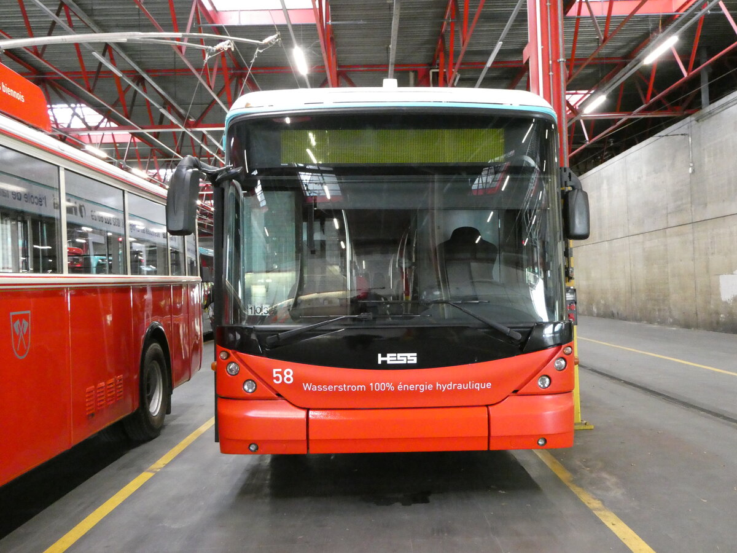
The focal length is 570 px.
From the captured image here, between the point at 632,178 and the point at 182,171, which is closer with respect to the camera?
the point at 182,171

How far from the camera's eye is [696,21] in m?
15.1

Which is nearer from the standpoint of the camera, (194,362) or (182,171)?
(182,171)

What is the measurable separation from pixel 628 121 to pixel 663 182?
6390 millimetres

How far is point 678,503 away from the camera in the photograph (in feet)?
14.3

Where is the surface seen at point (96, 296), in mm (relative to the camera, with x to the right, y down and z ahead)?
(-2433, 179, 5125)

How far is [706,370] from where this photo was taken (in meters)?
10.3

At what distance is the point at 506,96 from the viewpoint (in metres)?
4.39

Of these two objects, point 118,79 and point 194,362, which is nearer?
point 194,362

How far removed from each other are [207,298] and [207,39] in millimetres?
7298

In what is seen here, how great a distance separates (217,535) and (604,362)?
32.1 feet

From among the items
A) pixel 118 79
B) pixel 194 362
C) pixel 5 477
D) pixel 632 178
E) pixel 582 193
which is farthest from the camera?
pixel 632 178

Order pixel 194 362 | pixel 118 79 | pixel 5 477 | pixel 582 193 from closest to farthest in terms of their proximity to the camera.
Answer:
pixel 5 477
pixel 582 193
pixel 194 362
pixel 118 79

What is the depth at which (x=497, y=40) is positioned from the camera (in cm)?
1513

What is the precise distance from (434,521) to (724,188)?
1643 cm

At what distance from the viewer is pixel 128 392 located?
5.82 metres

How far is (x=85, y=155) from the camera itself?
5312 mm

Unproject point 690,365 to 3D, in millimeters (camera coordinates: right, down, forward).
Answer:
(6135, 1705, 10922)

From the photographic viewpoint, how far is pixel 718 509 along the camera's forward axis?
422cm

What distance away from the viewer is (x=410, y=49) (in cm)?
1570

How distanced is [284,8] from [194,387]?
765cm

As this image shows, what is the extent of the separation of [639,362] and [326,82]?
11.8m

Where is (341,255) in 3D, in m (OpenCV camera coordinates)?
(-0.20, -0.15, 4.22)
